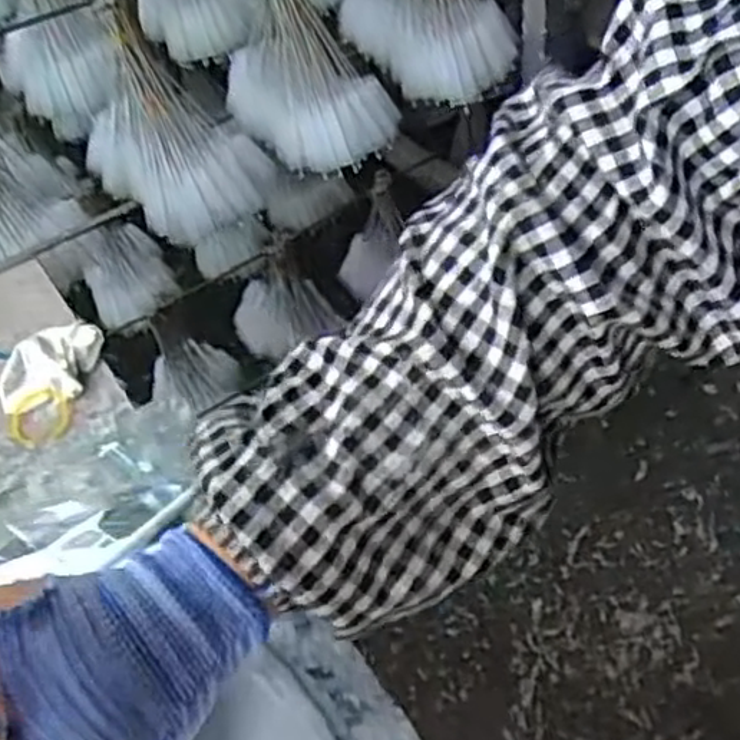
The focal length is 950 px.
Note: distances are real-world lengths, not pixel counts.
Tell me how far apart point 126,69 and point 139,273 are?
52.2cm

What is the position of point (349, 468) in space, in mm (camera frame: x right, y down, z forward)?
(-7, 33, 315)

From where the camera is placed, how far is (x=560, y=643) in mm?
1083

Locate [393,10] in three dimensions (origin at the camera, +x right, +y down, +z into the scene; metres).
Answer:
(0.022, -0.329, 0.864)

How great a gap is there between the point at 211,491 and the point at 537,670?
2.746 feet

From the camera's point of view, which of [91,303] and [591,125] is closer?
[591,125]

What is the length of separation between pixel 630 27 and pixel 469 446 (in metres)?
0.153

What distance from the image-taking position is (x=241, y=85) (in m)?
0.857

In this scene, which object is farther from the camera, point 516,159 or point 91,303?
point 91,303

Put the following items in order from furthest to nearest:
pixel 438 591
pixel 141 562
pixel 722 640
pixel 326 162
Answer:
1. pixel 722 640
2. pixel 326 162
3. pixel 438 591
4. pixel 141 562

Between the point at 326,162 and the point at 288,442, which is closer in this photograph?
the point at 288,442

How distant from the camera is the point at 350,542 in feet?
1.044

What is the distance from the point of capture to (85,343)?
1.586ft

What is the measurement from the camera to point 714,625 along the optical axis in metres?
1.082

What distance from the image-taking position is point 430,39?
0.842 meters

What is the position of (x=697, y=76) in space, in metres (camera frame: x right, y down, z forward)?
(0.102, -0.091, 0.292)

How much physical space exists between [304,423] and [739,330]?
6.35 inches

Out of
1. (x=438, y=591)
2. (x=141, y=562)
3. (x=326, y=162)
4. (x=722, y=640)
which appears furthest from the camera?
(x=722, y=640)

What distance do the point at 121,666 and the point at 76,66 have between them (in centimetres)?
74.8

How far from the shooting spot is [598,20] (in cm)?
139.8

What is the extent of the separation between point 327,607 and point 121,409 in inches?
7.76

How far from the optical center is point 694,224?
0.315 m

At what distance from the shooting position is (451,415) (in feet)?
1.097
